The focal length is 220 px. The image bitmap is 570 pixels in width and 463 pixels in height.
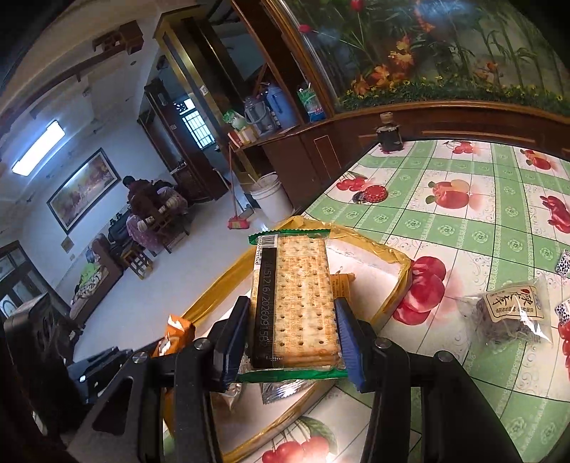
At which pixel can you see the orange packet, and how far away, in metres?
[176,335], 0.158 metres

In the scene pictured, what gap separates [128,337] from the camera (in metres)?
1.708

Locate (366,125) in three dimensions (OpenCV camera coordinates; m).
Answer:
(0.443, -0.698, 1.092)

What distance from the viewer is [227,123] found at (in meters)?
1.696

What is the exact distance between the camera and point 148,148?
3820mm

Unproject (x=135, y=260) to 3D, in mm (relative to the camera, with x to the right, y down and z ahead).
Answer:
(-2399, 239, 2760)

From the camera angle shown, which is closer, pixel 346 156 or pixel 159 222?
pixel 346 156

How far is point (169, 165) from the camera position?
407.3 centimetres

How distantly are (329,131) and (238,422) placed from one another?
1461 mm

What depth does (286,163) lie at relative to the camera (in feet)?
5.122

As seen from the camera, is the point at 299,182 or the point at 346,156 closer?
the point at 346,156

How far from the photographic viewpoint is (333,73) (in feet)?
3.376

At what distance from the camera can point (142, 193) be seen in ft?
7.805

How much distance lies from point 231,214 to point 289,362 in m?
2.791

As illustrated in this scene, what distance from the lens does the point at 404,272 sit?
0.177 metres

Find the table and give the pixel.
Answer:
(481, 228)

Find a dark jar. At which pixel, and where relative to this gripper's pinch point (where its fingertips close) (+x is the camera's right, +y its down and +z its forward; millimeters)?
(388,135), offset (230, -294, 305)

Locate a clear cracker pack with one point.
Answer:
(296, 296)

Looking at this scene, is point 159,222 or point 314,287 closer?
point 314,287

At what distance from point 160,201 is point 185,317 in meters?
3.071

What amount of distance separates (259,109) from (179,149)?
95.71 inches

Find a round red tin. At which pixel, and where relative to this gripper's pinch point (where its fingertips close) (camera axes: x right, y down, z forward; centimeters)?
[374,194], offset (13.6, -11.9, 20.5)
